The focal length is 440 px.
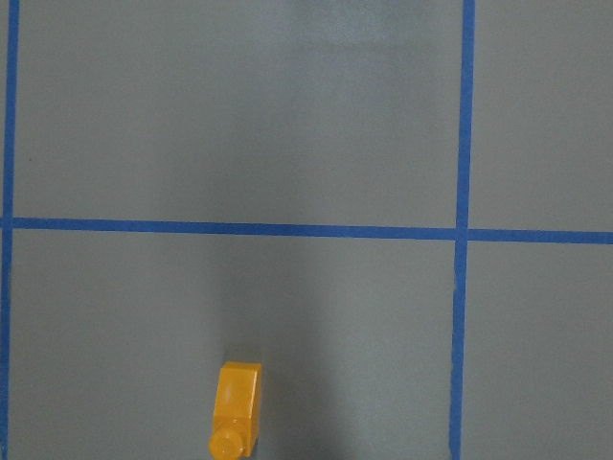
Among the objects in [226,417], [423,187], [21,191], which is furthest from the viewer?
[21,191]

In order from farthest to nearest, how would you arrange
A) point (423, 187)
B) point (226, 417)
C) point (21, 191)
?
point (21, 191) → point (423, 187) → point (226, 417)

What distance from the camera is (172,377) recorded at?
15.40 inches

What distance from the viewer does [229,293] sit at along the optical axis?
1.269 feet

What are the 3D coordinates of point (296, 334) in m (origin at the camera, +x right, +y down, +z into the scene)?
(-0.010, 0.092, 0.383)

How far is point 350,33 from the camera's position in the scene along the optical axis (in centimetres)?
37.6

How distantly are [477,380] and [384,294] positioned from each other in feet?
0.347

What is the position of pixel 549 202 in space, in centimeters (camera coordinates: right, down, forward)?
(20.0, -2.1, 36.6)

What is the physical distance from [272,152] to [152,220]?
12.2cm

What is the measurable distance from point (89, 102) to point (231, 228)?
17.0 cm

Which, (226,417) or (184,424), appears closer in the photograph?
(226,417)

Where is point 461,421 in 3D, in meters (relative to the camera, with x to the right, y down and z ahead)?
(0.130, 0.163, 0.374)

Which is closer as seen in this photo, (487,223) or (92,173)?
(487,223)

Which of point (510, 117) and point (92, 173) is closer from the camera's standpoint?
point (510, 117)

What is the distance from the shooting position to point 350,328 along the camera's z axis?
0.380 m

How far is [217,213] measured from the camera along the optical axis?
387mm

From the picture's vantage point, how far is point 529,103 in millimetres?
366

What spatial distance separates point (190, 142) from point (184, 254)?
98mm

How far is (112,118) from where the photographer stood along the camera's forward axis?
39.2cm

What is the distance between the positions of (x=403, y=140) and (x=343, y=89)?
6.7 cm

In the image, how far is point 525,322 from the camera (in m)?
0.369

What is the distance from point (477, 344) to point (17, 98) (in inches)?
18.06

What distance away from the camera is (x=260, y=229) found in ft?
1.261
